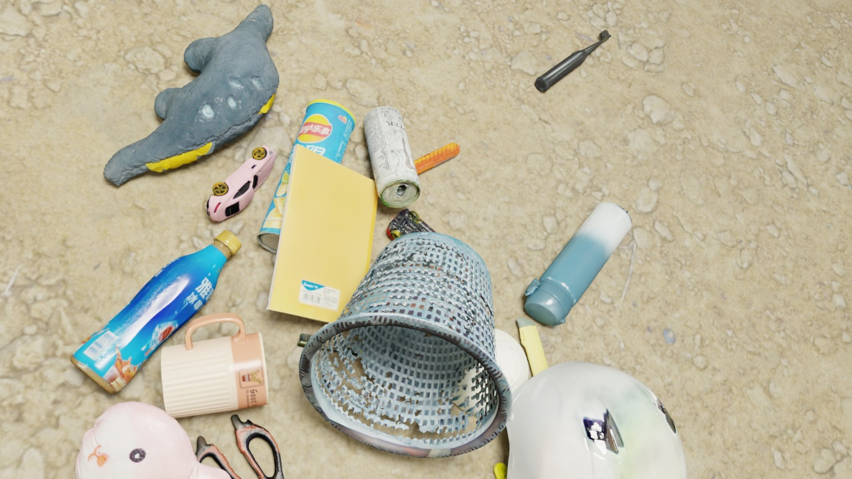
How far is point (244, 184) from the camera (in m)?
0.77
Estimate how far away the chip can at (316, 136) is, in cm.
80.9
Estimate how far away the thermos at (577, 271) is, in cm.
89.5
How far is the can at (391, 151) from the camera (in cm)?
84.6
